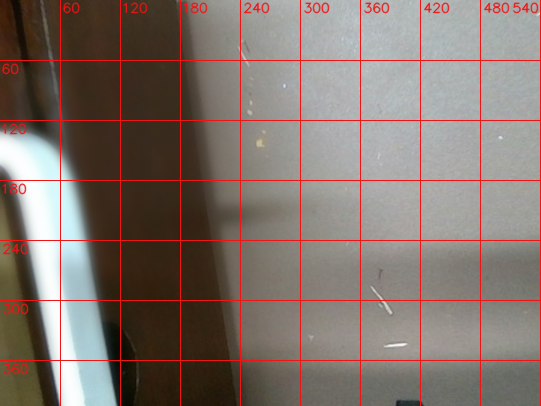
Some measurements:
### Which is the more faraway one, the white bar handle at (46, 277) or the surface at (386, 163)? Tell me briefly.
The surface at (386, 163), it's more distant.

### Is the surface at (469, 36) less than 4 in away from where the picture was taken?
no

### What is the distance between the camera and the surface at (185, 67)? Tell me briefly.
That's 10.5 in.

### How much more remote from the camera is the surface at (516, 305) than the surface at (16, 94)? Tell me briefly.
Close to 2.9 in.

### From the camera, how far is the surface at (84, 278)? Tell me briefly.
It's about 5.0 in away.

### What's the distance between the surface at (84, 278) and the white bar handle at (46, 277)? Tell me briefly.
0.4 in

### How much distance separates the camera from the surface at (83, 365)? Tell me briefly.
Approximately 4.9 in.

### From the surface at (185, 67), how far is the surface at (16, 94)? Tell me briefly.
Just about 4.6 in.

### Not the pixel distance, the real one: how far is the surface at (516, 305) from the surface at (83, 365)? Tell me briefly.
7.7 in

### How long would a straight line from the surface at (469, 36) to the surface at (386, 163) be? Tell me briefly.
About 2.6 in apart.

